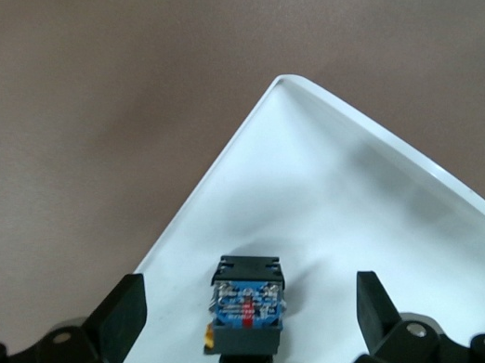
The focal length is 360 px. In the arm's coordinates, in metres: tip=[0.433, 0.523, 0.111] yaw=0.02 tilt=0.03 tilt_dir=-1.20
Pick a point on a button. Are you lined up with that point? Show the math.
Button: at (247, 304)
Going straight down, the gripper lands at: (253, 245)
Gap right in the image ≈ -0.002 m
Gap up in the image ≈ -0.014 m
Image right, in the arm's axes = (cos(yaw), sin(yaw)) = (cos(0.02), sin(0.02)) = (1.000, 0.020)
Image up, in the arm's axes = (-sin(yaw), cos(yaw)) = (-0.020, 1.000)
Move = gap right * image right + gap up * image up = -0.002 * (1.000, 0.020) + (-0.014) * (-0.020, 1.000) = (-0.002, -0.014) m
New position = tip + move = (0.433, 0.523) + (-0.002, -0.014) = (0.431, 0.509) m
Distance to move = sqrt((-0.002)^2 + (-0.014)^2) = 0.014 m
Lined up (within 0.02 m)? 0.014 < 0.02, so yes
